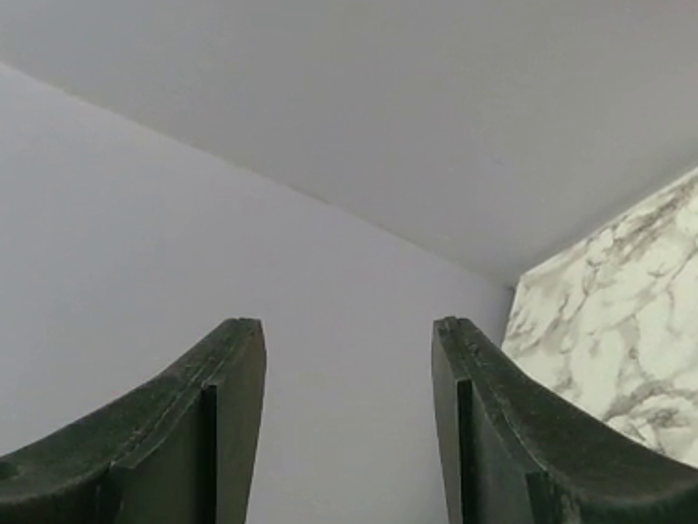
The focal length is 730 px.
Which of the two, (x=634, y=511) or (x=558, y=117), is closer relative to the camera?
(x=634, y=511)

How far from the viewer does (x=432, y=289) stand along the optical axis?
0.889 m

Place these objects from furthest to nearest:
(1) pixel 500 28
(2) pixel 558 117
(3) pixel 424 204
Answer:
(3) pixel 424 204
(2) pixel 558 117
(1) pixel 500 28

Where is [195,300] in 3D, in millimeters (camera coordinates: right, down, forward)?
(-167, 42, 802)

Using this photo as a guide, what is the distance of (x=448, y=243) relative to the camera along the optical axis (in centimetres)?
87.5

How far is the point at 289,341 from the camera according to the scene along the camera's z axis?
2.680 ft

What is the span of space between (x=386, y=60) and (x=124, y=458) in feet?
1.947

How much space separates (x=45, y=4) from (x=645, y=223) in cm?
62.1

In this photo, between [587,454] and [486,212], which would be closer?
[587,454]

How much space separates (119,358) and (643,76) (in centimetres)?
56.4

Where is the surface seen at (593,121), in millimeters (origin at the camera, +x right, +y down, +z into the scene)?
(210, -121, 613)

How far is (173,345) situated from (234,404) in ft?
2.234

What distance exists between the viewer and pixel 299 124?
768mm

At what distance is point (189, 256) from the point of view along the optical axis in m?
0.816

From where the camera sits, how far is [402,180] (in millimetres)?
794

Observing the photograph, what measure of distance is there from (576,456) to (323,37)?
604mm

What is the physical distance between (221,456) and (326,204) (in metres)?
0.782

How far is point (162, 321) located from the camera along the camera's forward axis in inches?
30.88

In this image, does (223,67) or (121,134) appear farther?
(121,134)

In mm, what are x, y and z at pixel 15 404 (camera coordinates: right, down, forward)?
(-323, 138, 718)

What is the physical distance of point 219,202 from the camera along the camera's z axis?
2.782 feet

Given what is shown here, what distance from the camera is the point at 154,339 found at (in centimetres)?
77.6

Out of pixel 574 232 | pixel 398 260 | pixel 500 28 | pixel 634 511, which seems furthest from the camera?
pixel 398 260
